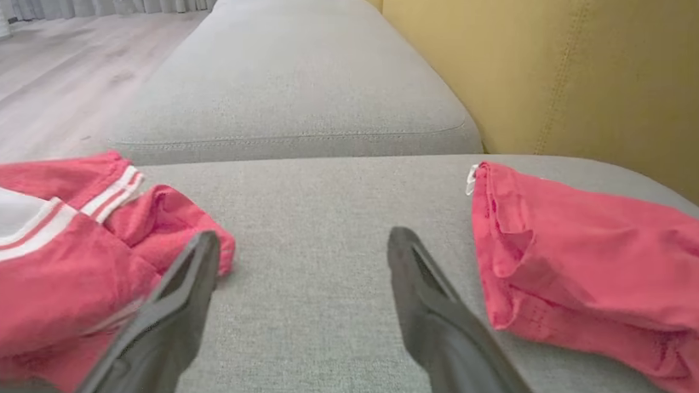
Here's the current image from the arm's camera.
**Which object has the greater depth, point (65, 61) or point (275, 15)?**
point (65, 61)

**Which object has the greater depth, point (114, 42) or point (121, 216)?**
point (114, 42)

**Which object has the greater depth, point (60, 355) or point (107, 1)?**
point (107, 1)

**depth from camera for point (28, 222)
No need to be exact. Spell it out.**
one hundred ninety-one millimetres

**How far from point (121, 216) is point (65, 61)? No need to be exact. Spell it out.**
two thousand four hundred forty-two millimetres

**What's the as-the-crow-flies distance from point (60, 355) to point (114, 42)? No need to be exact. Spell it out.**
two thousand eight hundred forty-two millimetres

